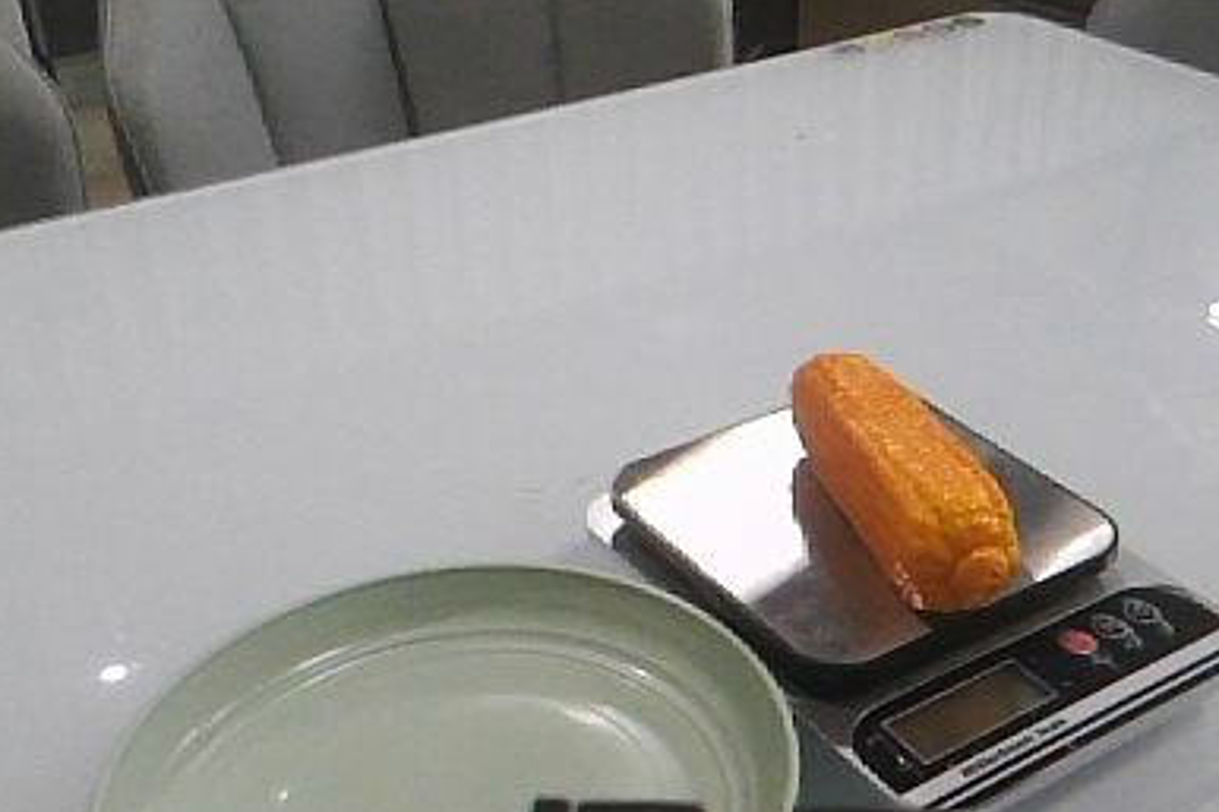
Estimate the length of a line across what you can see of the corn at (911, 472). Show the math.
Real size ≈ 4.4 cm
Edges: (849, 517), (960, 438)
Apparent size = √((960 - 849)² + (517 - 438)²) = 136 px
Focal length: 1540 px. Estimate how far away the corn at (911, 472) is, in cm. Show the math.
Depth = focal length · real size / apparent size = 1540 · 4.4 / 136 = 49.8 cm
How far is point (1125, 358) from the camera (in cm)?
71.2
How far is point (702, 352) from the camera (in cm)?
72.1
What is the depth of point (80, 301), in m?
0.77
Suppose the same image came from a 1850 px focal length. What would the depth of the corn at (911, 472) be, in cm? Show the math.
Depth = focal length · real size / apparent size = 1850 · 4.4 / 136 = 59.9 cm
